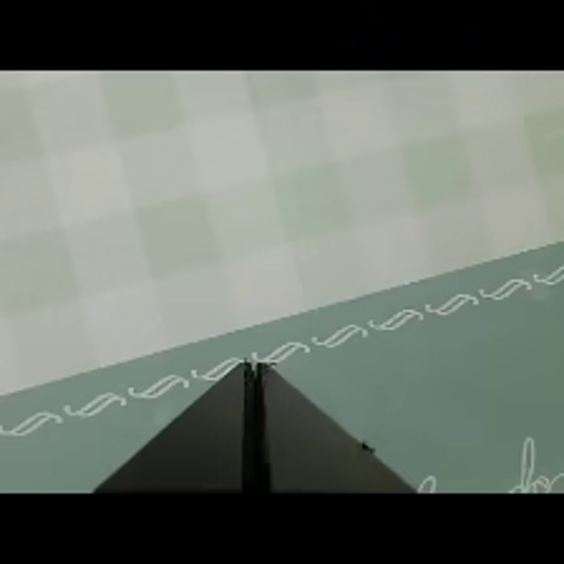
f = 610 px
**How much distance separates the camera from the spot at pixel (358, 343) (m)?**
0.346 meters.

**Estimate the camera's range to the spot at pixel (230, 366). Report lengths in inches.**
The depth is 13.2 inches.

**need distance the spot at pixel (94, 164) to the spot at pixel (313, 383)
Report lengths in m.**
Just about 0.171 meters.

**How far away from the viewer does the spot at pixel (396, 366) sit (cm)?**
That's 34.8 centimeters.

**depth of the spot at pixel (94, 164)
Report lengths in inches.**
Close to 12.9 inches.

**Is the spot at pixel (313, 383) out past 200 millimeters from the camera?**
Yes.

